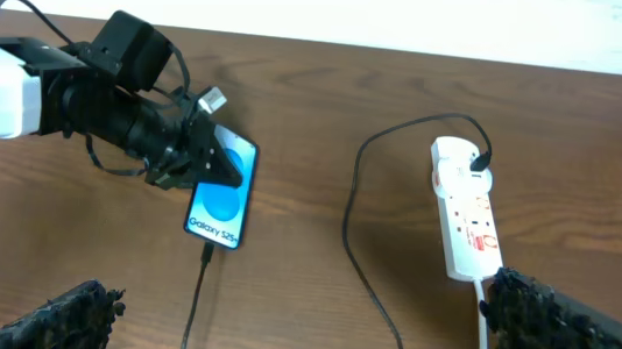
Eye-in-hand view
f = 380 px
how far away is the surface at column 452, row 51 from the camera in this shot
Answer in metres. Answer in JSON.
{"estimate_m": 0.685}
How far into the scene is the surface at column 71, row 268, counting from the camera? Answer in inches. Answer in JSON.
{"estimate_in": 17.8}
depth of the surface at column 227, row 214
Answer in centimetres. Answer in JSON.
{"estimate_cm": 46.6}
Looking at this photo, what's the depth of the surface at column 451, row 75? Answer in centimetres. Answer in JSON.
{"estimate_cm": 67.6}
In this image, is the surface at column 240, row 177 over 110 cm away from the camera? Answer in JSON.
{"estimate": false}
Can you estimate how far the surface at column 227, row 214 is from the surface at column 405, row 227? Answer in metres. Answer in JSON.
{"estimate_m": 0.237}
